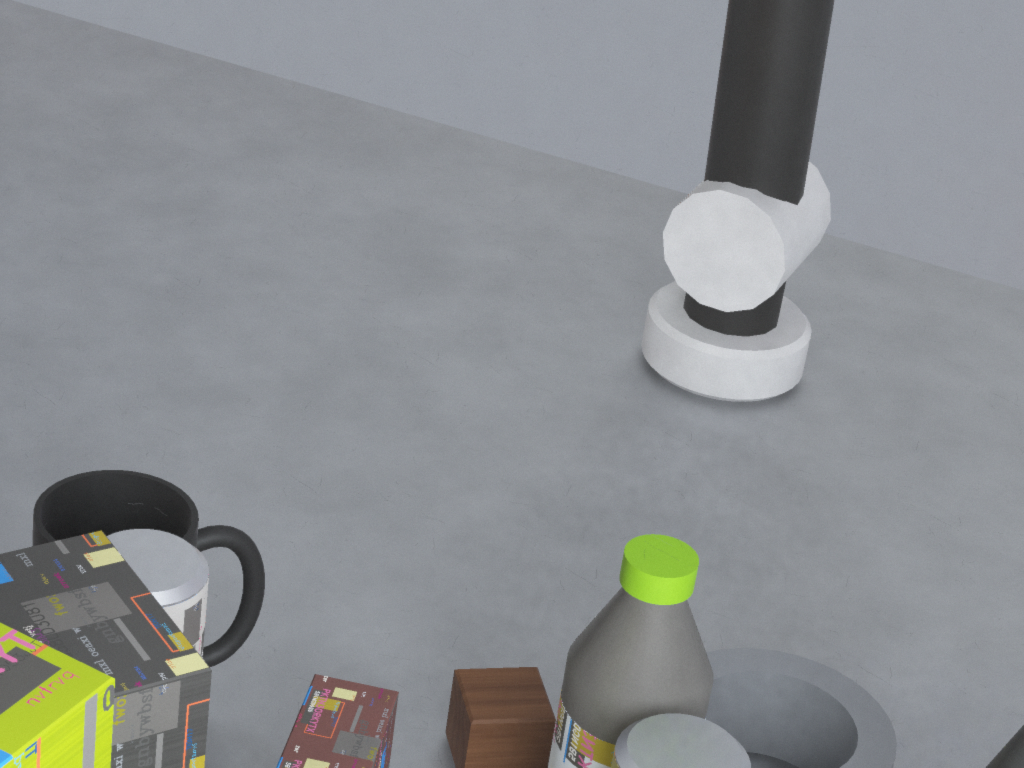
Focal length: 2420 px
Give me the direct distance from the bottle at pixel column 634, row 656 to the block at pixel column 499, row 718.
14.4cm
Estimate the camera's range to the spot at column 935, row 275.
161.0cm
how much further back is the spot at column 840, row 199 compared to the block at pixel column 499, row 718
246.3cm
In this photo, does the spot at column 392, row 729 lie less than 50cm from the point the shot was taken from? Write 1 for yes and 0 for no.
0
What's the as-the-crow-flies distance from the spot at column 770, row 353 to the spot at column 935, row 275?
23.7cm
